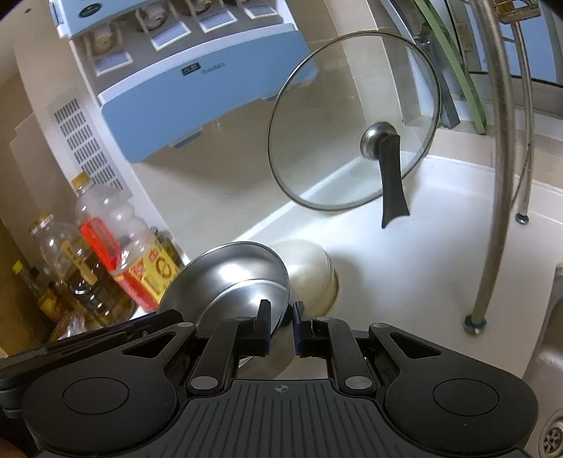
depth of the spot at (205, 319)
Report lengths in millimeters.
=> about 201 millimeters
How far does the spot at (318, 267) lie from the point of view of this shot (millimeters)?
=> about 275 millimeters
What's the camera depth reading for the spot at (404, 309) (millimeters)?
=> about 300 millimeters
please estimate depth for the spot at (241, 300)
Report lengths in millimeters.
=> about 206 millimeters
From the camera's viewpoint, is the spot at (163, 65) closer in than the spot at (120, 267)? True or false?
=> true
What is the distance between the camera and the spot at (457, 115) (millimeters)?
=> about 395 millimeters
